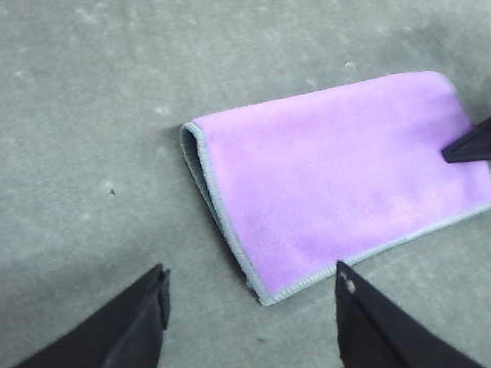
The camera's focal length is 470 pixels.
Question: What does the purple cloth @ (313, 179) measure across? Roughly is fine.
Answer: about 12 cm

